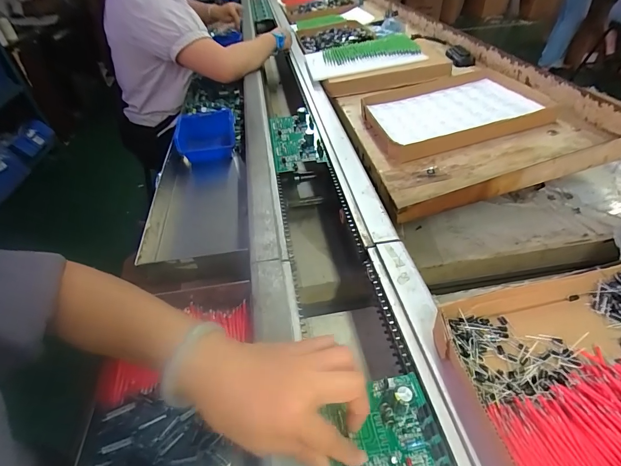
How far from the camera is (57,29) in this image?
6.646 feet

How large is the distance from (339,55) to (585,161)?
0.620 m

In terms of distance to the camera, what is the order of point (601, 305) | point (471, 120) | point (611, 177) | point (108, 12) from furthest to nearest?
1. point (108, 12)
2. point (611, 177)
3. point (471, 120)
4. point (601, 305)

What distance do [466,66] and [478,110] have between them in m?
0.262

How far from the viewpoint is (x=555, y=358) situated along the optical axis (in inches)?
11.92

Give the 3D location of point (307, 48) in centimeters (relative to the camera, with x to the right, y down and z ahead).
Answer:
(-0.9, -61.1, 109.9)

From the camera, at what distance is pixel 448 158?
597mm

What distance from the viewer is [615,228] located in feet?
1.892

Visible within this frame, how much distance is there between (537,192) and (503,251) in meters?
0.194

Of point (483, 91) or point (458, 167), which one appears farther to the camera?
point (483, 91)

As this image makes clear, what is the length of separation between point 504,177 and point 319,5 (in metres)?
1.366

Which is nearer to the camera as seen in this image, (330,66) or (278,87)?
(330,66)

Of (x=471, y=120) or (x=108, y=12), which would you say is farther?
(x=108, y=12)

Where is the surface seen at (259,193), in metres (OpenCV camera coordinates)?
(-0.082, -0.064, 0.532)

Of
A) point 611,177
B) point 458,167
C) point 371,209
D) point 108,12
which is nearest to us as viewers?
point 371,209

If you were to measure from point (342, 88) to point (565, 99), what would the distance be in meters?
0.469

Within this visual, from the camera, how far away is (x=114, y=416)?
0.317 metres

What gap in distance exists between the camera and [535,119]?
0.597 m

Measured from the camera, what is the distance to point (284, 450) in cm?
24.8

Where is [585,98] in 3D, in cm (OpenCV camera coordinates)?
(50.0, -24.5, 60.4)

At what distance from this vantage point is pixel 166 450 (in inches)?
12.09

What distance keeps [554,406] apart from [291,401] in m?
0.213

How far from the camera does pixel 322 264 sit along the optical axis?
1.834ft
